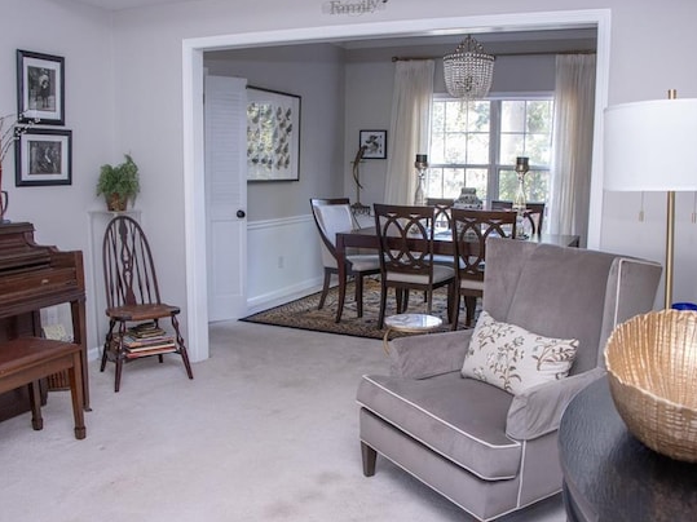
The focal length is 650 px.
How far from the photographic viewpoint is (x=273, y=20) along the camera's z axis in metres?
3.83

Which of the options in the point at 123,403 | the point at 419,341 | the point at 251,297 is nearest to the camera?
the point at 419,341

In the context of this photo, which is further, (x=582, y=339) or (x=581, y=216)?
(x=581, y=216)

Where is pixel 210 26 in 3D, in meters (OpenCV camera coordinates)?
(-0.85, -1.44, 4.03)

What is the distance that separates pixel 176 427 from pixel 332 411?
0.79 meters

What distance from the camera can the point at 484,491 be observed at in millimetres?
2136

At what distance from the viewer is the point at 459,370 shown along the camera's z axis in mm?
2817

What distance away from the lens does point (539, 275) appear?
2673mm

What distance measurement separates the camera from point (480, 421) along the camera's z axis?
2.25m

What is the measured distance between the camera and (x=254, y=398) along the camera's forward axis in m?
3.66

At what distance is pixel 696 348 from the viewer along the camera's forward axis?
1220 millimetres

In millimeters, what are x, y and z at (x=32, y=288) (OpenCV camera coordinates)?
(-1480, 131, 3116)

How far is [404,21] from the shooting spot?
3457 mm

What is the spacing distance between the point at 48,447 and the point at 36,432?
21 centimetres

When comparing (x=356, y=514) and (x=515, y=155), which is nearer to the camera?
(x=356, y=514)

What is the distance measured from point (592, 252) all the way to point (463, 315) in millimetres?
3251

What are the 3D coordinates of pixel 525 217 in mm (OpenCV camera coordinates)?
(1415, -346, 5165)

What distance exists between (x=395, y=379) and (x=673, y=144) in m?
1.36

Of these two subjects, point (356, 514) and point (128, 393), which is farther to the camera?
point (128, 393)

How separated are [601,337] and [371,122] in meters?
5.25

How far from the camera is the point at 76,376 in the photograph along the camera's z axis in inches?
121

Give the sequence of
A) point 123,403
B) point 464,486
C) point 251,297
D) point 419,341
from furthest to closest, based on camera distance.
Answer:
point 251,297 → point 123,403 → point 419,341 → point 464,486

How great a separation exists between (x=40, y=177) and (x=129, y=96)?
83 centimetres
